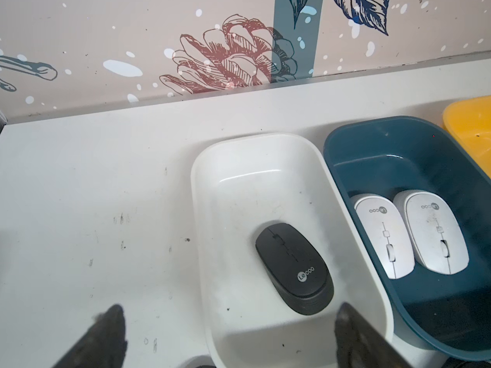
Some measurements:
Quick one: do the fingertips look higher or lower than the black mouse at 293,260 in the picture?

Lower

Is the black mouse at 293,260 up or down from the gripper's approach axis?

Down

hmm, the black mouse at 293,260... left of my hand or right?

Right

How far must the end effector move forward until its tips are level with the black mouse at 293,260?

14.9 centimeters

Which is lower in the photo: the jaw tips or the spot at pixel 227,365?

The spot at pixel 227,365

